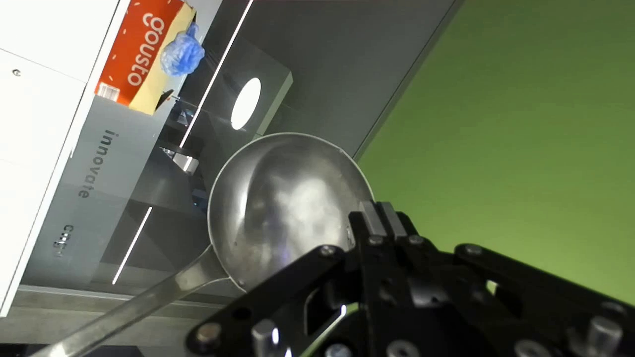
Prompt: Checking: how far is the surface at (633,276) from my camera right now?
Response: Its depth is about 116.3 centimetres.

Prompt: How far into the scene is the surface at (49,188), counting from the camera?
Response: Maybe 137.1 centimetres.

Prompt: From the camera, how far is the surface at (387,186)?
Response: About 232.2 centimetres from the camera.

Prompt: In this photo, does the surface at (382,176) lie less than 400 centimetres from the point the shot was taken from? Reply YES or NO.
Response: YES

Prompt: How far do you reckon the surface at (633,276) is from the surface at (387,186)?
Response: Roughly 132.8 centimetres.

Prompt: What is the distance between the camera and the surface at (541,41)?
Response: It's about 176.5 centimetres away.

